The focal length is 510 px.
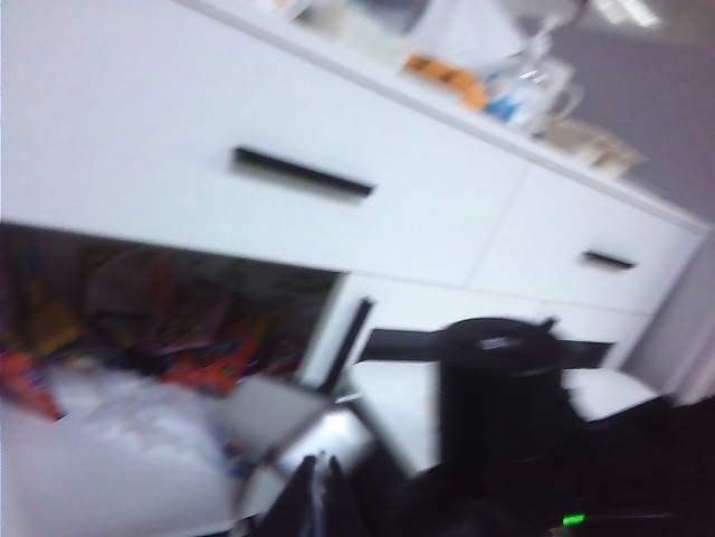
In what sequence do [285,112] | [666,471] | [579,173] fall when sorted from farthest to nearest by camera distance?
[579,173], [285,112], [666,471]

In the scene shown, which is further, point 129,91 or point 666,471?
point 129,91

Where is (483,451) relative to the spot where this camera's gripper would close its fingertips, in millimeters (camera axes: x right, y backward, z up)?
(60, -126, -41)

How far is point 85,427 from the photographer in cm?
74.4

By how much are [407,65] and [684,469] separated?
55.5 cm

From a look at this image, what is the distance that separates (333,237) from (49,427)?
20.25 inches

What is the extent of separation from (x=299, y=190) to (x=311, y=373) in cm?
24.2

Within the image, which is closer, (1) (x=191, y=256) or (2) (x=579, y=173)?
(2) (x=579, y=173)

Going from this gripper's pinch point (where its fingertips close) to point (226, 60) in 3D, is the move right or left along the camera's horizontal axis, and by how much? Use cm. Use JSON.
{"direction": "left", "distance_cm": 10.0}

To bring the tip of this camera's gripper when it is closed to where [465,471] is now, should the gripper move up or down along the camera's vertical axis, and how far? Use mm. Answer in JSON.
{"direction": "down", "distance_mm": 53}

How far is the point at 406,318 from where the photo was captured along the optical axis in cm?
66.2

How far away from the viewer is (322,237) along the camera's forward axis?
1.733ft

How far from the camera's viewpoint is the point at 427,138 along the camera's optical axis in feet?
1.748

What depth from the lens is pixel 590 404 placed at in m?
0.818

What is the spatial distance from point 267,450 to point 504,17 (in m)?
0.815

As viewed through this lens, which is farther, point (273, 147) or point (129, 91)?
point (273, 147)

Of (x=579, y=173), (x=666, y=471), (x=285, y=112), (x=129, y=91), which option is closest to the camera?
(x=666, y=471)

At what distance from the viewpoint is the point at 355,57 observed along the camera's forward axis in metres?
0.451

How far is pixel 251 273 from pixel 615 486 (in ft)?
2.923

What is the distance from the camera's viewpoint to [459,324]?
0.260 m

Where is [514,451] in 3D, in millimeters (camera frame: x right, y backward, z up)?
(63, -217, -77)

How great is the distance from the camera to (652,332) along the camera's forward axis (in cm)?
103.6

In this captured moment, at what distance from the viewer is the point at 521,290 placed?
29.98 inches

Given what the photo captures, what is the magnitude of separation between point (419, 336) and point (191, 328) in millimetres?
439

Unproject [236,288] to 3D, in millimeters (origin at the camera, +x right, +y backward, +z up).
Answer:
(-270, -1046, -38)

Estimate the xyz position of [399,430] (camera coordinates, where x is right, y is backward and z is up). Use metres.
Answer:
(0.034, -0.537, -0.170)

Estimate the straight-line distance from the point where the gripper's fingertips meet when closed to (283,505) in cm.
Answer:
1.5
